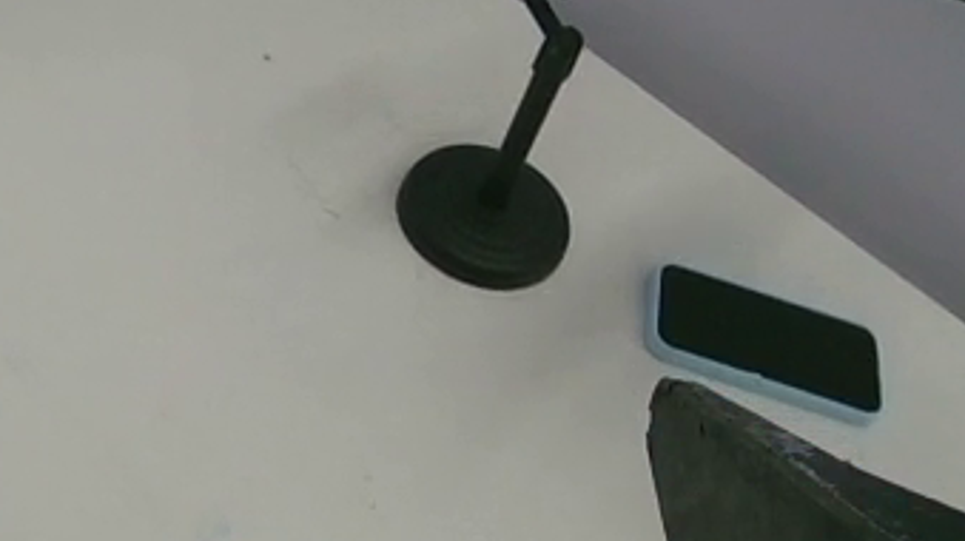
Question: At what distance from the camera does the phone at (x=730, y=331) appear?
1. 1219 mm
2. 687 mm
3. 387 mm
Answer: 2

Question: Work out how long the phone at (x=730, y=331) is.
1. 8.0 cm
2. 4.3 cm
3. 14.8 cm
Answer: 3

